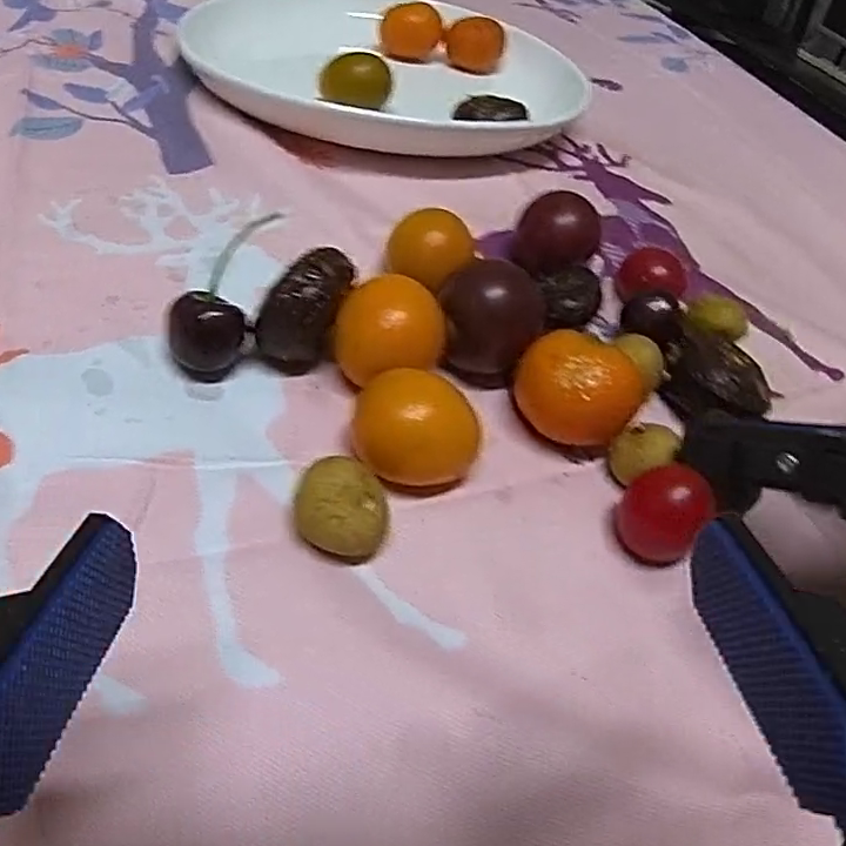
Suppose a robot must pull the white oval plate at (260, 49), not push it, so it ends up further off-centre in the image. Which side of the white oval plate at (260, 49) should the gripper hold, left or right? left
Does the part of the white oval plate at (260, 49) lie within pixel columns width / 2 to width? no
